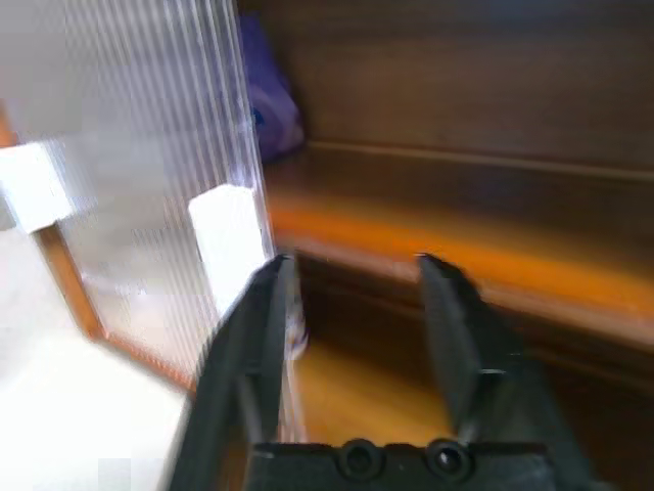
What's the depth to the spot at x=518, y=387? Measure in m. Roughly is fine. About 0.07 meters.
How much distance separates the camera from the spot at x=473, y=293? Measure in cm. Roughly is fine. About 9 centimeters.
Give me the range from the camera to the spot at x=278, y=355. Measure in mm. About 80 millimeters.
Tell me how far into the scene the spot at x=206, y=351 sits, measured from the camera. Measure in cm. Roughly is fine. About 8 centimeters.
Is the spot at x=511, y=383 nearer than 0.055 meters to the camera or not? No.
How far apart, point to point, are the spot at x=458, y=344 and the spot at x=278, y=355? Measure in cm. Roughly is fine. About 4 centimeters.
